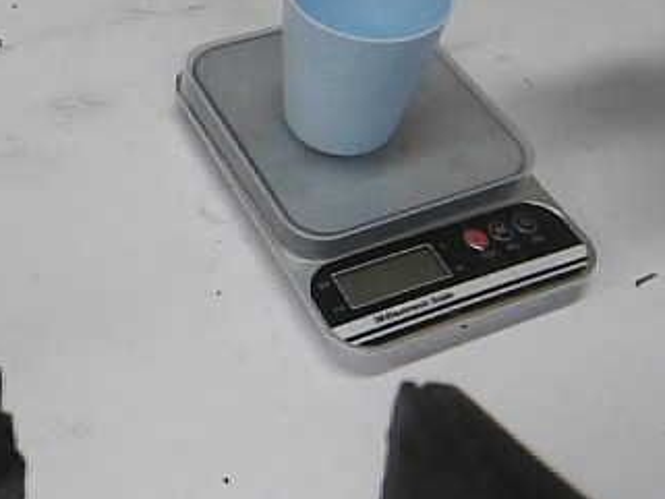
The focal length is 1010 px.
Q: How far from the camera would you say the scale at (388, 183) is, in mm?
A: Its depth is about 492 millimetres.
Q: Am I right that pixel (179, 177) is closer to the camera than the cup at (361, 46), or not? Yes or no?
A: no
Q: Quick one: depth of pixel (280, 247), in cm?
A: 47.8 centimetres or so.
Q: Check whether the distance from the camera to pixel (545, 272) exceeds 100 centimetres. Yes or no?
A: no
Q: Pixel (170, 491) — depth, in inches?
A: Looks like 16.2 inches.
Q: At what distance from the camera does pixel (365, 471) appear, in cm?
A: It's about 43.3 centimetres away.
